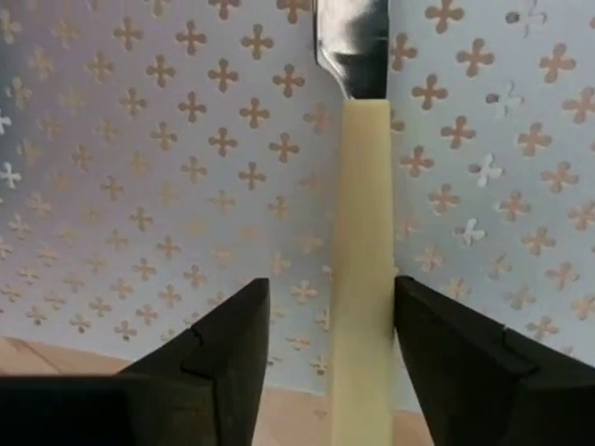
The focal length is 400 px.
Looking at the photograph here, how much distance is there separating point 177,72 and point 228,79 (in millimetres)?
13

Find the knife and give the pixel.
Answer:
(361, 265)

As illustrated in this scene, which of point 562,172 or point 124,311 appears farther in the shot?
point 124,311

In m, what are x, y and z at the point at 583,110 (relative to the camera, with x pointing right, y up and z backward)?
(0.062, 0.024, -0.087)

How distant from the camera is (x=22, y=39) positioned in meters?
0.096

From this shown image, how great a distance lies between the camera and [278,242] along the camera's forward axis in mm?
110

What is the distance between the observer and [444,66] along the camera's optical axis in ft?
0.287

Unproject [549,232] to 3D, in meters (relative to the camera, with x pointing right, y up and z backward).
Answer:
(0.062, -0.002, -0.098)

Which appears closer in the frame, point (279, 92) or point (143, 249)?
point (279, 92)

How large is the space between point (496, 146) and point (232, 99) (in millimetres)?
63

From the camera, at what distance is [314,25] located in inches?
3.45

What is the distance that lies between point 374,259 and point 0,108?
10.5 centimetres

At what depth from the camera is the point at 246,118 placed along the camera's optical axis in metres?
0.098

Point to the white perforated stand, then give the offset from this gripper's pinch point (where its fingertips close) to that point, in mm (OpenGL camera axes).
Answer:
[143,186], offset (-51, 29, 1)

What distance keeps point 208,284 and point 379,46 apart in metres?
0.078

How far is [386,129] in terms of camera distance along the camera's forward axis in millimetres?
90

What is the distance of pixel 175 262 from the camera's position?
0.116 meters

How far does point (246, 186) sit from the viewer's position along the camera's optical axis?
0.343ft
